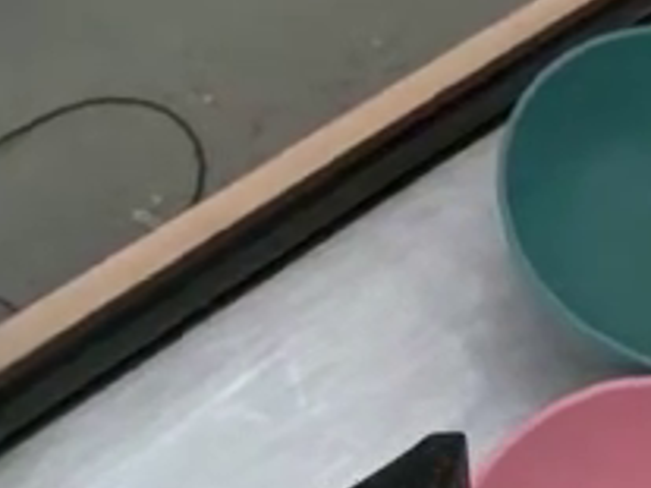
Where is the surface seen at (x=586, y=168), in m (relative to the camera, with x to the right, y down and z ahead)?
(0.106, -0.032, 0.411)

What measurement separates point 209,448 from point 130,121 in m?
0.971

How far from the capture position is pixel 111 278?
1.407ft

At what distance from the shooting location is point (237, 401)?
0.414 meters

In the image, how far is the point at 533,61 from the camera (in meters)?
0.471

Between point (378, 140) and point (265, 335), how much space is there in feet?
0.323

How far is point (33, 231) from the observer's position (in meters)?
1.257

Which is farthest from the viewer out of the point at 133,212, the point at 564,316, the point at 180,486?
the point at 133,212

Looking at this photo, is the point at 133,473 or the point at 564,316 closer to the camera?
the point at 564,316

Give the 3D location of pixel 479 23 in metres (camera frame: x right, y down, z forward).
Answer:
(0.211, -0.301, 1.405)

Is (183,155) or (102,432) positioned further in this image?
(183,155)

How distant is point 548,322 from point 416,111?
4.40 inches

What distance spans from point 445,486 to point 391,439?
0.315m

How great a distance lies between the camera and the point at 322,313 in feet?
1.408

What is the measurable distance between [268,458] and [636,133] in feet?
0.646

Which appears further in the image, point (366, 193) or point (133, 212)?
point (133, 212)

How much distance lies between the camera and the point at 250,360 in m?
0.421

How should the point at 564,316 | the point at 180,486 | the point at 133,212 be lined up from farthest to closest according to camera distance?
the point at 133,212 → the point at 180,486 → the point at 564,316

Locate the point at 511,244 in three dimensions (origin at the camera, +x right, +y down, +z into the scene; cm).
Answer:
(6.5, 0.0, 35.5)

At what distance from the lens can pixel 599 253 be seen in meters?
0.407

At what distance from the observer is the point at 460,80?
46.4 centimetres

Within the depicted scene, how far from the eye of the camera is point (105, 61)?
137.9 centimetres

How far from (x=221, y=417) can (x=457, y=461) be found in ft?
1.050
